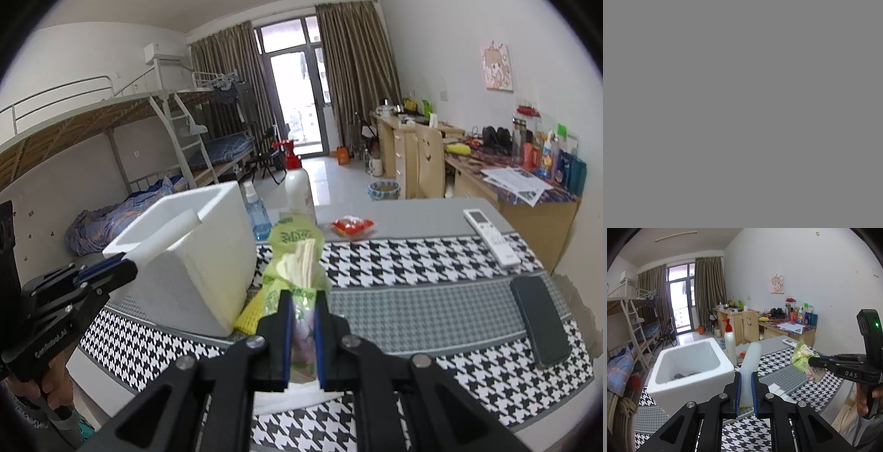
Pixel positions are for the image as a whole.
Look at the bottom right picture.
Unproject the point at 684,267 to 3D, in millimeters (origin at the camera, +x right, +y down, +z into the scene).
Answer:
(-2205, -2886, 2486)

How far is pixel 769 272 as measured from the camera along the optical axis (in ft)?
4.802

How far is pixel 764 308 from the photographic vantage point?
1.877 meters

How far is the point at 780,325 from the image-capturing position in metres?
1.027

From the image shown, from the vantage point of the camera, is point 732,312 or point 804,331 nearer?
point 804,331

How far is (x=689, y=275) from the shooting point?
8.911 ft

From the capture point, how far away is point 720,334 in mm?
2883

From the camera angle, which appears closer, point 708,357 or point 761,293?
point 708,357

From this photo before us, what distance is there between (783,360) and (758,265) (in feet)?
6.636

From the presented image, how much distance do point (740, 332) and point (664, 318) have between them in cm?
280.4

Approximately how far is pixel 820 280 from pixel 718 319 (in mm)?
2746

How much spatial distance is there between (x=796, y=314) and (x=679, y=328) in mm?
3775

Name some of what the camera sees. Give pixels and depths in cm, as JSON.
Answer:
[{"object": "white foam box", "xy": [690, 371], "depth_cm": 29.8}, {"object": "pale foam strip", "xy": [751, 362], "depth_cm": 14.6}]

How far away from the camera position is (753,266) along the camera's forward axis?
174.6 cm

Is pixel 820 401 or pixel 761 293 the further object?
pixel 761 293

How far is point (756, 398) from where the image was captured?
77 mm

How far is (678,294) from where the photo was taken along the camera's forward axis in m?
2.835

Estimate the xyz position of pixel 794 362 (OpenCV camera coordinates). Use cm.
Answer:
(9.5, 2.8, 19.4)
